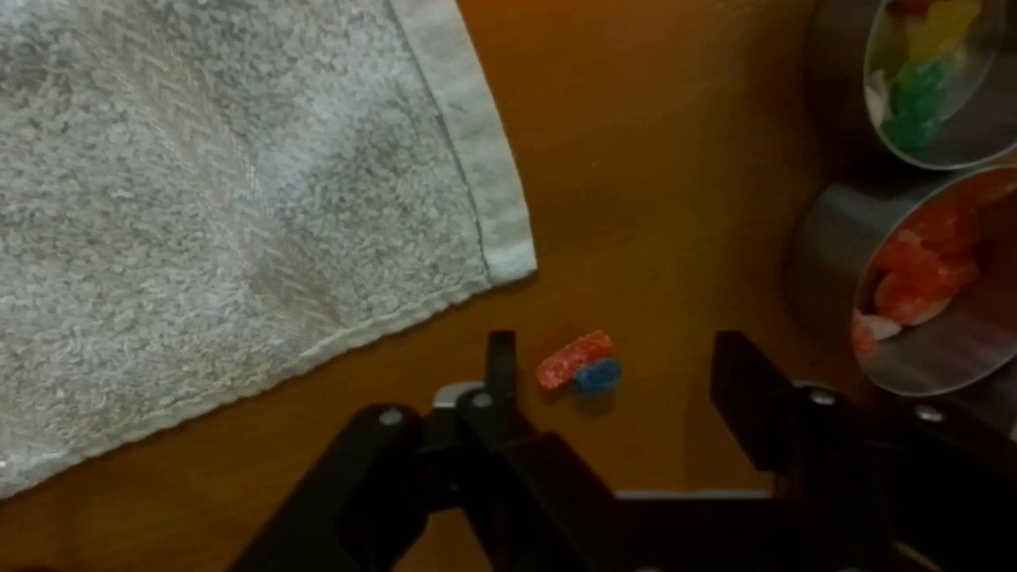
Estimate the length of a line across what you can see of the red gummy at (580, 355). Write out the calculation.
True size ≈ 2.6 cm
Edges: (539, 381), (609, 338)
Apparent size = √((609 - 539)² + (381 - 338)²) = 82 px
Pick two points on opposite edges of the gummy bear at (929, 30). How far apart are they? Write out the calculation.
True size ≈ 1.6 cm
Edges: (907, 30), (968, 30)
Apparent size = 968 - 907 = 61 px
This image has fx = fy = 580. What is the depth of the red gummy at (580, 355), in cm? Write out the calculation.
Distance = focal length × true size / apparent size = 580 × 2.6 / 82 = 18.4 cm
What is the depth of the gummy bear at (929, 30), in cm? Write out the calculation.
Distance = focal length × true size / apparent size = 580 × 1.6 / 61 = 15.2 cm
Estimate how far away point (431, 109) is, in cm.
15.1
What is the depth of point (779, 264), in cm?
19.0
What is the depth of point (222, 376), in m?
0.17
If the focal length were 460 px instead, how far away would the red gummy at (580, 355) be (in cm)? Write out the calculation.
Distance = focal length × true size / apparent size = 460 × 2.6 / 82 = 14.6 cm
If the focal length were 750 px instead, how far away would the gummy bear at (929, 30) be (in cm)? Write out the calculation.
Distance = focal length × true size / apparent size = 750 × 1.6 / 61 = 19.7 cm
